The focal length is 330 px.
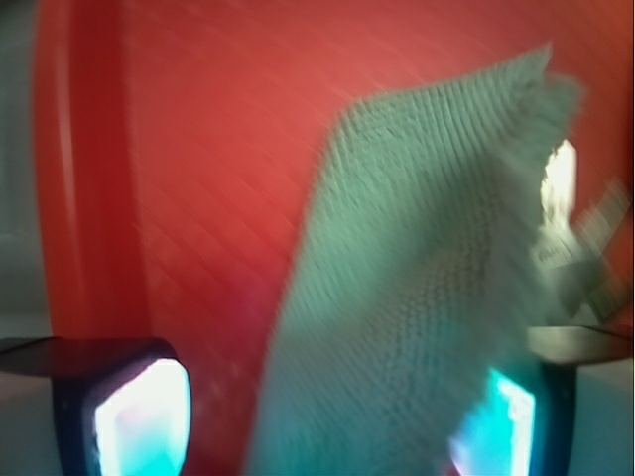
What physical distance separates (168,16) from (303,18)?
45 mm

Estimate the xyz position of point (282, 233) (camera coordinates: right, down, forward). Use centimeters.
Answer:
(-0.6, -0.3, 10.3)

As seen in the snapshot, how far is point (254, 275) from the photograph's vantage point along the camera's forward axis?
0.10 m

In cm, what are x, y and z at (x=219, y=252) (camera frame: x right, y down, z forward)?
(-2.6, 0.3, 10.5)

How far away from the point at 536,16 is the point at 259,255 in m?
0.12

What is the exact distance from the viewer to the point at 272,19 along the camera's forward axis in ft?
0.33

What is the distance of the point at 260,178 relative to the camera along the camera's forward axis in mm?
104

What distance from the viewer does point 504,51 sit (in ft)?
0.31

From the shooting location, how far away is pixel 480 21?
0.10 m

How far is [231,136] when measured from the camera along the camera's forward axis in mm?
103

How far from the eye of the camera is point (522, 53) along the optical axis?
9.5 centimetres

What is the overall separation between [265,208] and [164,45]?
0.209ft

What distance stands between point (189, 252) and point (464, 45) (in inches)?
4.31

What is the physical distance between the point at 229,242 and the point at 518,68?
10.5cm

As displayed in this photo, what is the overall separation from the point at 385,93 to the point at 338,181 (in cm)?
3.1

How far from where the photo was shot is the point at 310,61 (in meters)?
0.10

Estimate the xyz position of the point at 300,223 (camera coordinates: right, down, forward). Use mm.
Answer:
(-1, -6, 103)

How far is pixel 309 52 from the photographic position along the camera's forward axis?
101 millimetres
